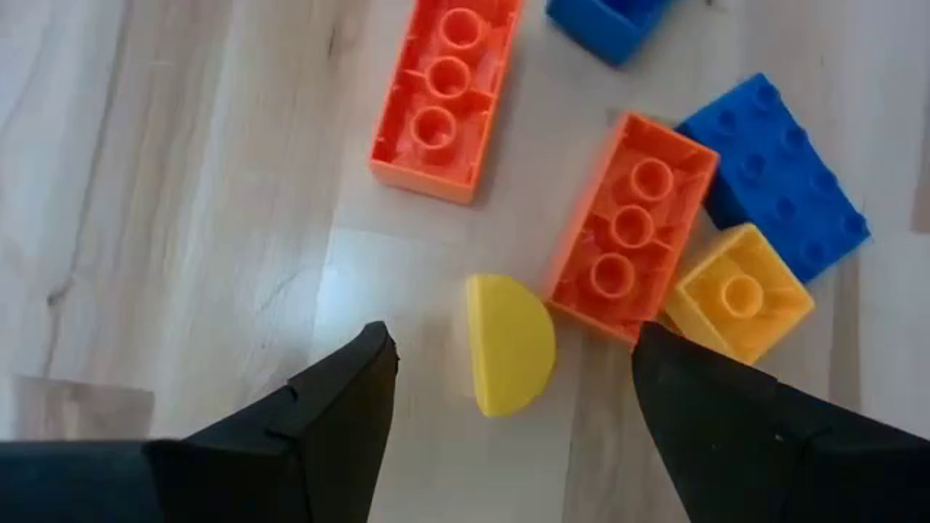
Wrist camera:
<question>How much approach distance remains between the fingertips and the yellow half-round block at <507, 345>? I need it in centimeters.</question>
<answer>1.3</answer>
